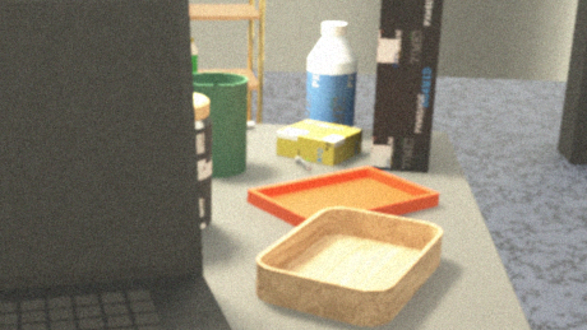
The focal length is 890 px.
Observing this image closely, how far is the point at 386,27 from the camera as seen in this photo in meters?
0.96

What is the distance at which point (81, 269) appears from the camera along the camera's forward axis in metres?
0.66

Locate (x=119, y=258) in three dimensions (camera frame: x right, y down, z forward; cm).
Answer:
(-13.2, 7.0, 66.8)

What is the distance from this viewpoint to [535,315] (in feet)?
7.64

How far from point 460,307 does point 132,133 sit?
27.9 centimetres

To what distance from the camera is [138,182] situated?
671 mm

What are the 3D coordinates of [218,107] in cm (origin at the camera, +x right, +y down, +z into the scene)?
(-7.8, -6.0, 93.6)

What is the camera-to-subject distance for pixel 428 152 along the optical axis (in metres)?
0.99

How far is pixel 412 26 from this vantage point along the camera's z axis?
957 millimetres

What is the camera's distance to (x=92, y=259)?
0.66 meters

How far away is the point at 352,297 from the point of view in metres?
0.64
